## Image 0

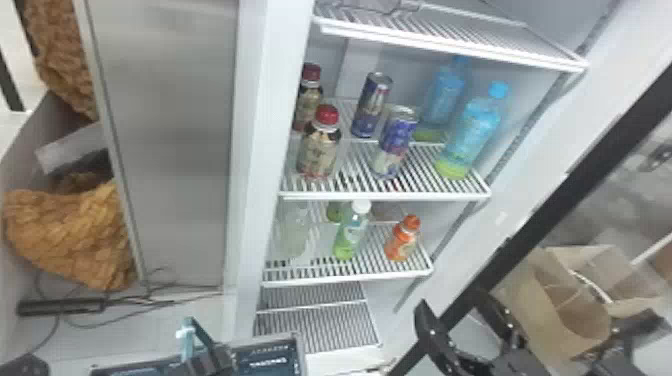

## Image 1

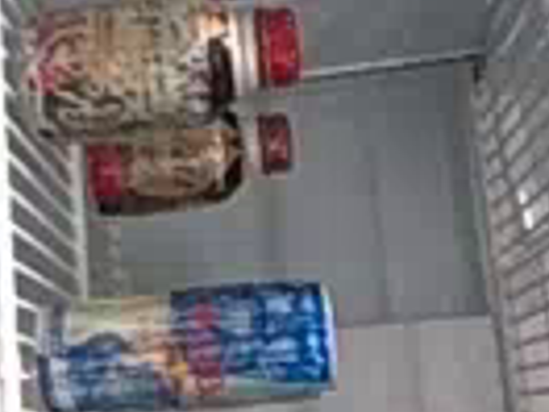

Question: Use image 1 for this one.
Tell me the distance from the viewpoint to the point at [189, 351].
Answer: 15.5 in

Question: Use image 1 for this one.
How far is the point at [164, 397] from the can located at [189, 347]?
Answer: 1.1 in

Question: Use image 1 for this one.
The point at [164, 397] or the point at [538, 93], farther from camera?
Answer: the point at [538, 93]

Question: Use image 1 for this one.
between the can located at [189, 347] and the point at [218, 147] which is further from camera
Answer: the point at [218, 147]

